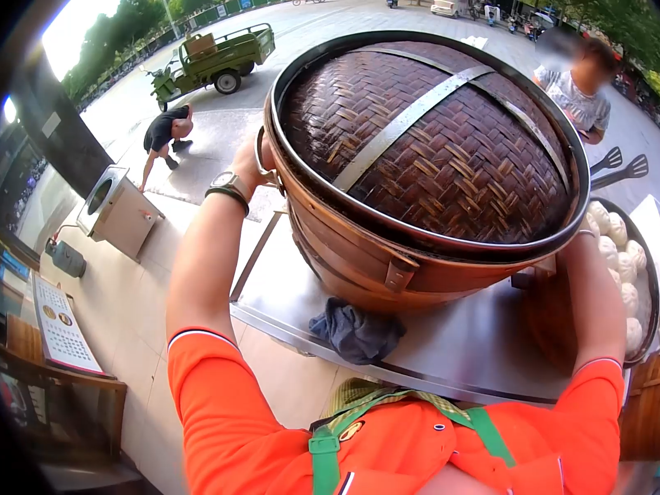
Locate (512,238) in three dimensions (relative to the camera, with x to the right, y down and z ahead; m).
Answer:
(0.164, -0.010, 0.186)

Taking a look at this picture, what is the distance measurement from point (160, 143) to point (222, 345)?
287.5 centimetres

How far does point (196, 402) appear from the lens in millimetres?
152

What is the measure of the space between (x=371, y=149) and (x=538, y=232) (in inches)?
7.22

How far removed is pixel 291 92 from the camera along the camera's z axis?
0.955 ft

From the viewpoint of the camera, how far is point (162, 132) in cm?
202.1

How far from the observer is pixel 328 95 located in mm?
238

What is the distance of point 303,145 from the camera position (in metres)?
0.242

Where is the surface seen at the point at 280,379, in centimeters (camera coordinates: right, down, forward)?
(-29.1, 71.7, 124.2)

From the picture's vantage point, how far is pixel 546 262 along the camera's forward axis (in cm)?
36.9

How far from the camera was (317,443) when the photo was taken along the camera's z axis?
0.569 feet

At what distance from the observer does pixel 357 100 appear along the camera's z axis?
222 mm

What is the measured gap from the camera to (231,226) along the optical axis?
0.290 m

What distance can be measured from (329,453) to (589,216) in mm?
648

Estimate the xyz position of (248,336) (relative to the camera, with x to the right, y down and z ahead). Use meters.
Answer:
(-0.477, 0.499, 1.329)

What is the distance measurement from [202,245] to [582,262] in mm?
480

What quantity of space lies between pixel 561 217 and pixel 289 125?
0.328 m
